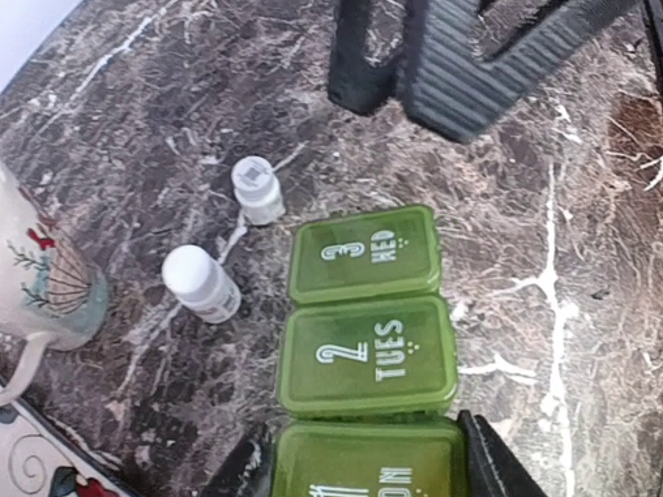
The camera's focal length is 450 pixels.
If the white patterned mug were pushed directly toward the centre of the photo, which way would it move in the image, right or left? Answer: right
Should the camera swing right or left to carry the white patterned mug away from the centre of the view? Answer: right
